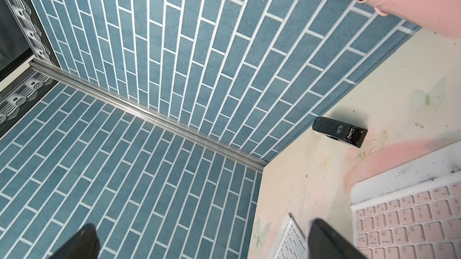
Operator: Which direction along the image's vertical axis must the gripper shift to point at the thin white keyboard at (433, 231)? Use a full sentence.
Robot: Aiming the end effector at the thin white keyboard at (433, 231) requires, in the camera image, a move down.
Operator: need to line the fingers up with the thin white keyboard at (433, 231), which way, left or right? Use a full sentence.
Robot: Horizontally, the thin white keyboard at (433, 231) is offset from the gripper to the right.
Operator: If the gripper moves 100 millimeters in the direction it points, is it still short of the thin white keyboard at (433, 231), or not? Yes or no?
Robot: no
